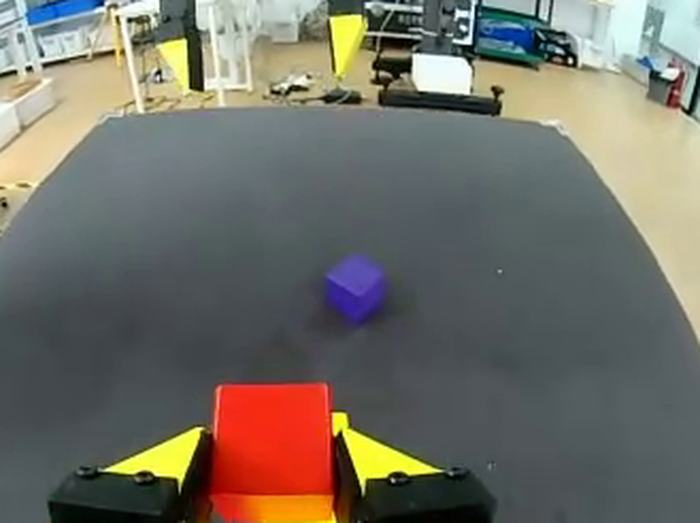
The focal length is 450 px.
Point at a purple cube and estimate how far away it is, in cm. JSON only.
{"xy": [356, 281], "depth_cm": 30.1}
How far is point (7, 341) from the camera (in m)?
0.307
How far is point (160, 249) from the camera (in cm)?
37.9
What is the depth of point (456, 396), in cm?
26.0
